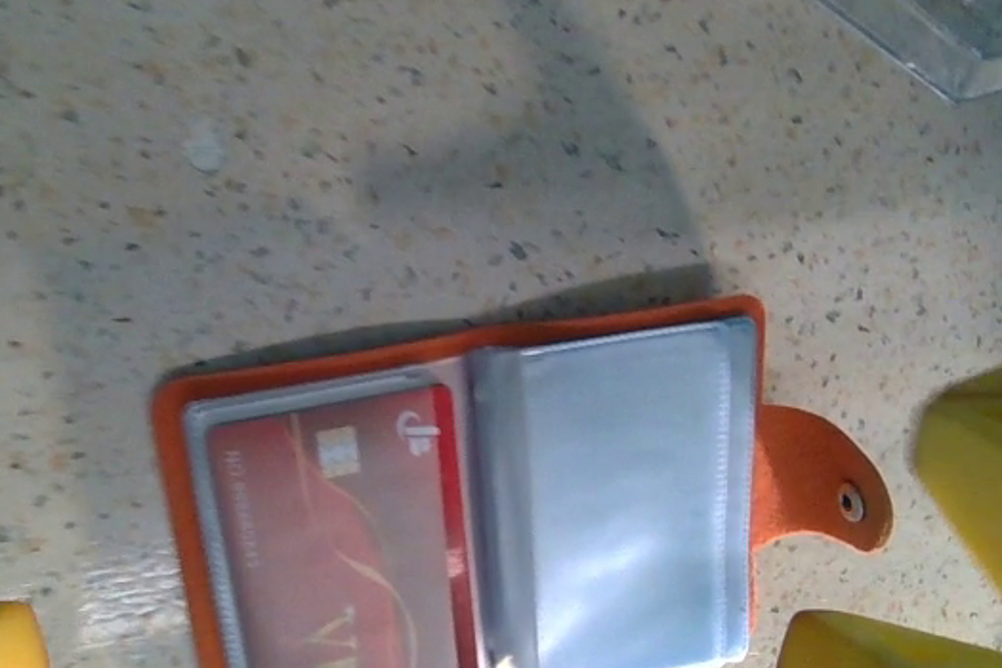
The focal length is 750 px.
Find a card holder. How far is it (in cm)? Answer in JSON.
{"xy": [443, 529], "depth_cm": 17.2}
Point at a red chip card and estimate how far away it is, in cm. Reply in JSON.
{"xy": [336, 495], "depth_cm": 16.3}
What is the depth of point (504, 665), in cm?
18.4
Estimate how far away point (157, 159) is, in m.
0.148
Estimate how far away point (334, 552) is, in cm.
16.6
